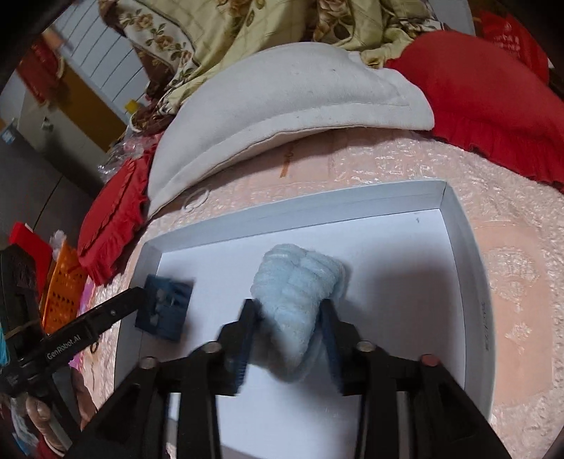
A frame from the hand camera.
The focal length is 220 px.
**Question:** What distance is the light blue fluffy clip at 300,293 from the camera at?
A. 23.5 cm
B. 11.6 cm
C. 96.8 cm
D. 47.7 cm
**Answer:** B

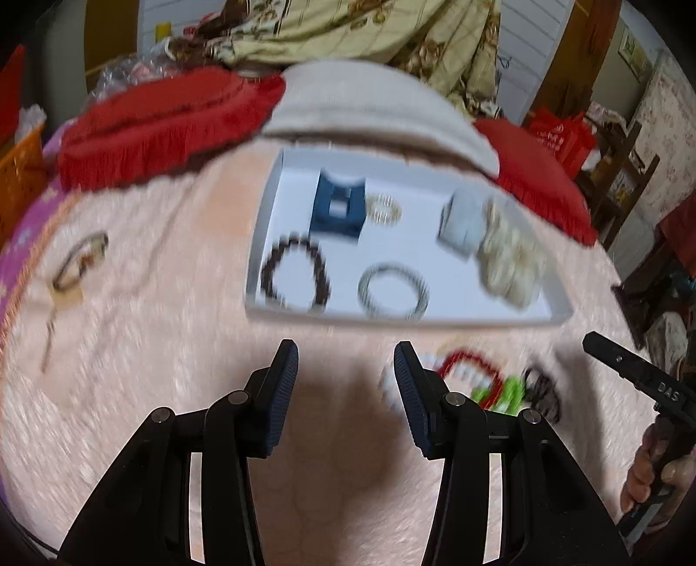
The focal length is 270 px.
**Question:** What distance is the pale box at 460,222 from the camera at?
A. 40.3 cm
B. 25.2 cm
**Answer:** B

